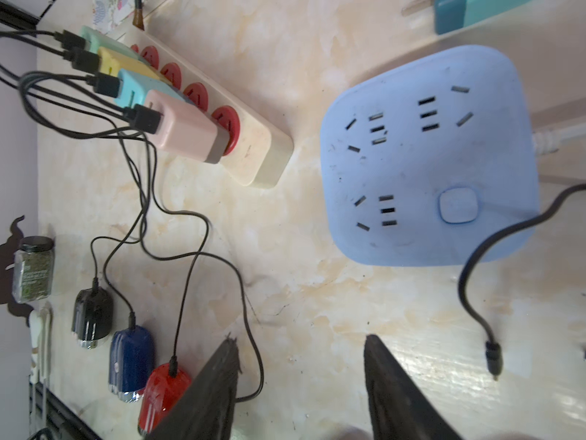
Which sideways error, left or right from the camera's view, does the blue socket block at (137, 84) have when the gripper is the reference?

left

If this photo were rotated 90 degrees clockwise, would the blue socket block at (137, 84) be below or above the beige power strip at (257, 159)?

above

